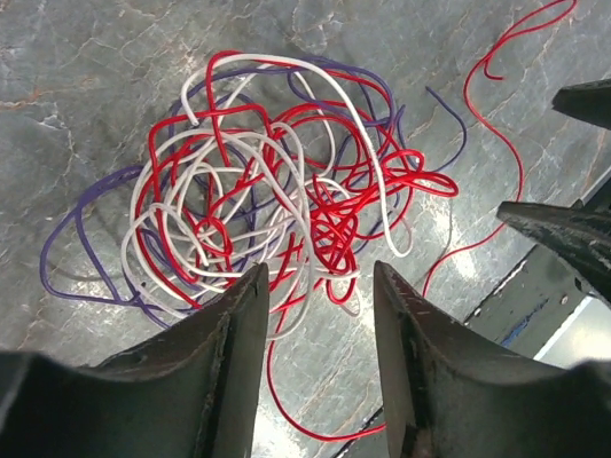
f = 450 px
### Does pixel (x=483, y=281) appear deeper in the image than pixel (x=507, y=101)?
yes

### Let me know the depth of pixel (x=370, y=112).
The camera is separated from pixel (x=370, y=112) by 9.6 in.

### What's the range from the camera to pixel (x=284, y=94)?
The picture puts pixel (x=284, y=94) at a depth of 8.5 in.

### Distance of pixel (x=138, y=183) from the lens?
Pixel (x=138, y=183) has a depth from the camera of 7.1 in.

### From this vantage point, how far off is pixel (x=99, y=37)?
The distance between the camera and pixel (x=99, y=37) comes out to 6.8 in.

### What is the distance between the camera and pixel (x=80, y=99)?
From the lens, pixel (x=80, y=99) is about 6.9 in away.

